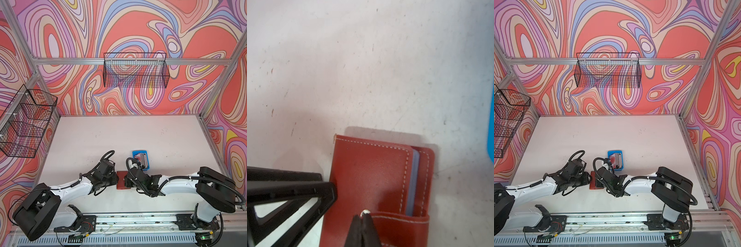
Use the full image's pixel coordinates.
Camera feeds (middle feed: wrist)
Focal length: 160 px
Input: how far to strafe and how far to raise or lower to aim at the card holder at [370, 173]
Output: Right by 0.9 cm / up by 1.3 cm
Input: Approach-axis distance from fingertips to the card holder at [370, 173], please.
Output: About 2.6 cm
